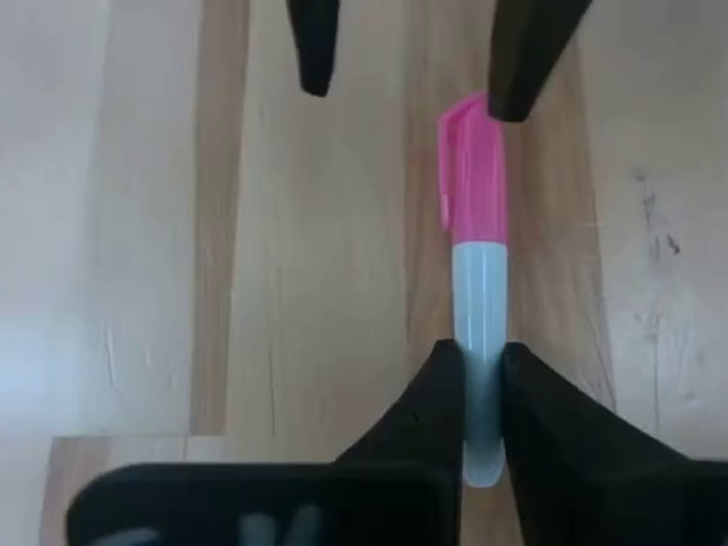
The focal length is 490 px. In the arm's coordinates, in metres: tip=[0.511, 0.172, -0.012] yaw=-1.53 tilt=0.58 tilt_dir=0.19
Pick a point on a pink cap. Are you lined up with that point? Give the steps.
Pink cap: at (470, 131)
Where the gripper would land: (480, 358)
Gap right in the image ≈ -0.001 m
Gap up in the image ≈ 0.048 m
Image right, in the arm's axes = (cos(yaw), sin(yaw)) = (cos(-1.53), sin(-1.53)) = (0.041, -0.999)
Image up, in the arm's axes = (-sin(yaw), cos(yaw)) = (0.999, 0.041)
Move = gap right × image right + gap up × image up = -0.001 × (0.041, -0.999) + 0.048 × (0.999, 0.041) = (0.048, 0.003) m
Target = tip + move = (0.511, 0.172) + (0.048, 0.003) = (0.559, 0.175) m
Length of the move = √(0.048² + 0.003²) = 0.048 m
Lined up (within 0.02 m)? 0.048 ≥ 0.02, so no
